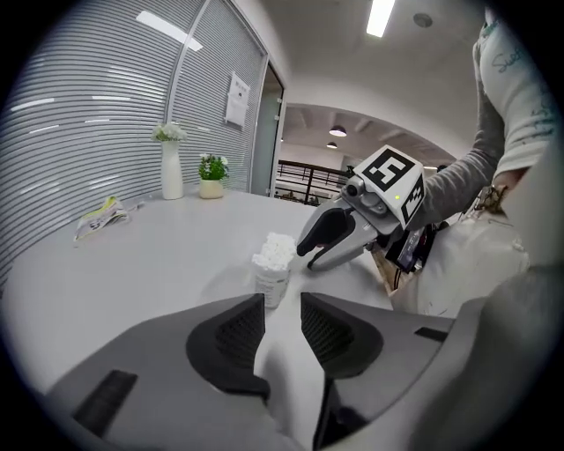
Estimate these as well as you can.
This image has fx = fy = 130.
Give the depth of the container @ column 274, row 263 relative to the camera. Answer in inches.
About 5.1 inches.

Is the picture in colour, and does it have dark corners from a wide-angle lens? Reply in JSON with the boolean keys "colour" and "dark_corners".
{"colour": true, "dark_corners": true}

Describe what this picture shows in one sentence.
A gripper's jaws point at a small container of white cotton swabs on a pale table, while a person holds a second gripper with black-and-white markers beside it.

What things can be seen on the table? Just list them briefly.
Container of cotton swabs, white vase with flowers, small potted plant, crumpled clear and yellow packaging

